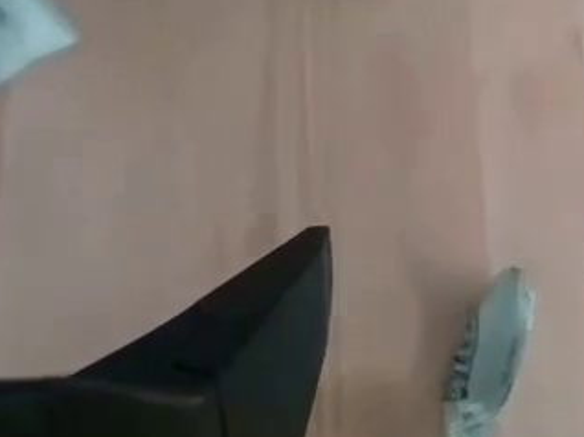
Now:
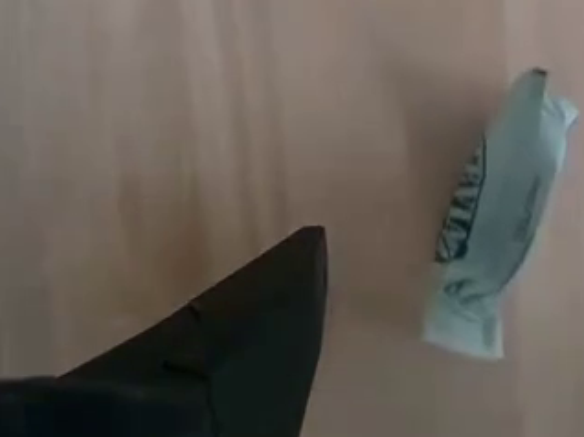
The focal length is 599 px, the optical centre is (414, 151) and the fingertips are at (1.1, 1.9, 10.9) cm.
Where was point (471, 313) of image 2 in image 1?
out of view
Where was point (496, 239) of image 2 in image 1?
[488, 385]
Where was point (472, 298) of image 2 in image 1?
[474, 427]
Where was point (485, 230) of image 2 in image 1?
[479, 379]
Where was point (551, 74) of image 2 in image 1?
[523, 270]
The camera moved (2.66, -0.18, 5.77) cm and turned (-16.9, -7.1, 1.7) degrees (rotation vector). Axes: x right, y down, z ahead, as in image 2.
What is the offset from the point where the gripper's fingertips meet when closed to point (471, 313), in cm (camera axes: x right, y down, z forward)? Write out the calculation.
In image 1: out of view, so can't triangulate
Depth ≈ 11.3 cm
Right of the camera = (x - centre x) × depth / focal length = (471 - 414) × 11.3 / 599 = 1.1 cm
Down from the camera = (y - centre y) × depth / focal length = (313 - 151) × 11.3 / 599 = 3.1 cm
From the fingertips = (right, down, depth) - fingertips = (1.1, 3.1, 11.3) - (1.1, 1.9, 10.9) = (0.0, 1.2, 0.4) cm
Between the fingers? maybe
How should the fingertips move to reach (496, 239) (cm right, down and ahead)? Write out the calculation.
In image 1: (488, 385)
Lens distortion: small
With the camera's turn undone = (488, 385) rotated by (16.9, 7.1, -1.7) degrees = (562, 197)
Shift in x = 562 - 496 = 66 px
Pixels from centre = 562 - 414 = 148 px
Depth = (focal length × move right - pixels from centre × move ahead) / shift = (599 × 2.66 - 148 × 5.77) / 66 = (1593.34 - 853.96) / 66 = 739.38 / 66 = 11.2 cm
Right of the camera = (x - centre x) × depth / focal length = (496 - 414) × 11.2 / 599 = 1.5 cm
Down from the camera = (y - centre y) × depth / focal length = (239 - 151) × 11.2 / 599 = 1.6 cm
From the fingertips = (right, down, depth) - fingertips = (1.5, 1.6, 11.2) - (1.1, 1.9, 10.9) = (0.4, -0.3, 0.3) cm
Between the fingers? yes
